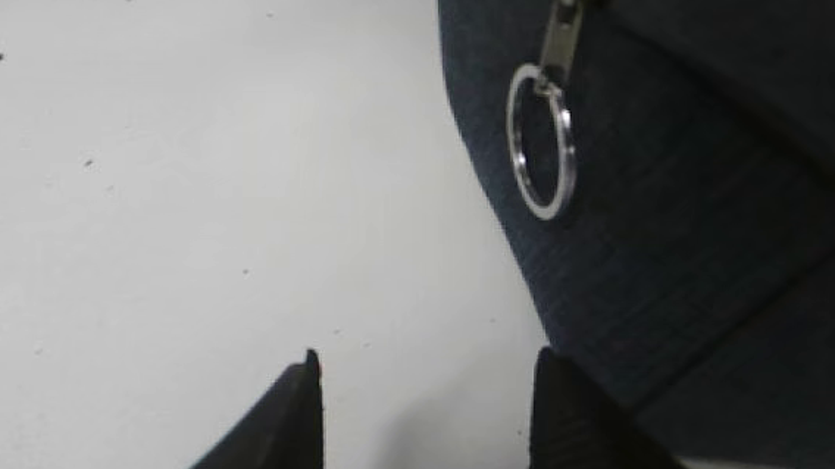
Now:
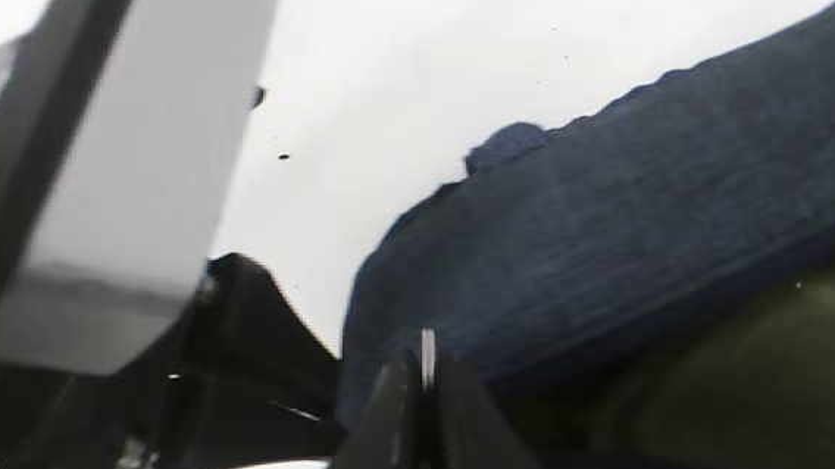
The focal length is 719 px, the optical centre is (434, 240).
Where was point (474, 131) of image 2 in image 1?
out of view
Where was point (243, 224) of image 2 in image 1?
out of view
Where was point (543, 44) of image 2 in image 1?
out of view
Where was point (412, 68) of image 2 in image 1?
out of view
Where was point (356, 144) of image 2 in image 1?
out of view
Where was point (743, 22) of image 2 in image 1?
out of view
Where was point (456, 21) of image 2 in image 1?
out of view
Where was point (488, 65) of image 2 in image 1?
out of view
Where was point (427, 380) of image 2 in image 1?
on the gripper
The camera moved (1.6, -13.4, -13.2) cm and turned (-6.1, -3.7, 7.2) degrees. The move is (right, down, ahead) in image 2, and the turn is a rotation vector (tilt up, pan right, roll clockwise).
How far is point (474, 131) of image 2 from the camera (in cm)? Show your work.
In image 1: out of view, so can't triangulate
Depth by eye ≈ 43.1 cm
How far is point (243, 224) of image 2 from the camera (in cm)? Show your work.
In image 1: out of view, so can't triangulate
Depth by eye ≈ 43.3 cm
